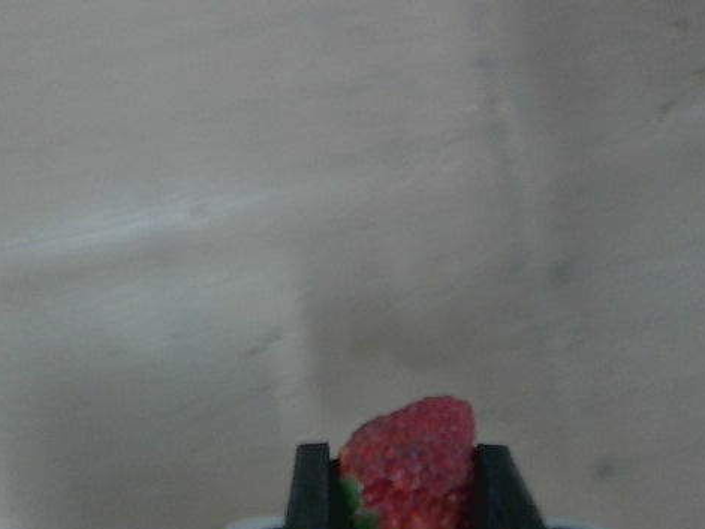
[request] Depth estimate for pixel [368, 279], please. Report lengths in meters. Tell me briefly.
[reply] Pixel [368, 279] sits 0.20 m from the camera.
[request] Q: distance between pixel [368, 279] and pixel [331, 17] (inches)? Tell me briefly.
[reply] The real-world distance between pixel [368, 279] and pixel [331, 17] is approximately 3 in.
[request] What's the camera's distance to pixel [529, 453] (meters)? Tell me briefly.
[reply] The camera is separated from pixel [529, 453] by 0.21 m.
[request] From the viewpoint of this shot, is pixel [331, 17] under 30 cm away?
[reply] yes
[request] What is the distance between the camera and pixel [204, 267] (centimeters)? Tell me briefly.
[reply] The estimated depth of pixel [204, 267] from the camera is 21 cm.
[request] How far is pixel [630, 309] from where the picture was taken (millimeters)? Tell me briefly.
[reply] The distance from the camera to pixel [630, 309] is 204 mm.
